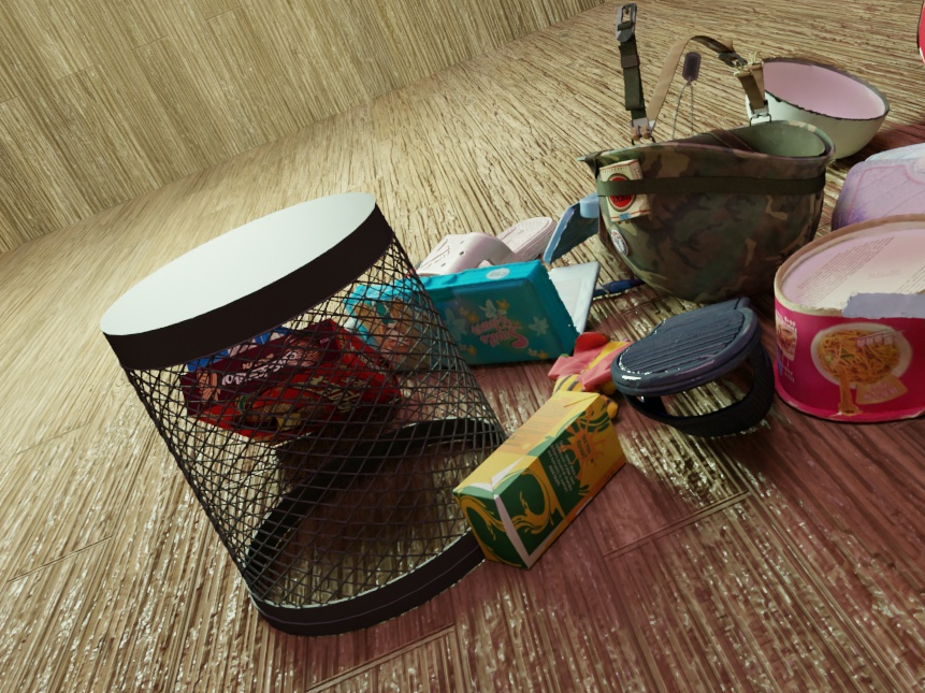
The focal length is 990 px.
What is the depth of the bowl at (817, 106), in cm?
106.1
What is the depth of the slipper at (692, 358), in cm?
69.7
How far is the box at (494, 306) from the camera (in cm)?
94.4
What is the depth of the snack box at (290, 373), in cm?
86.2
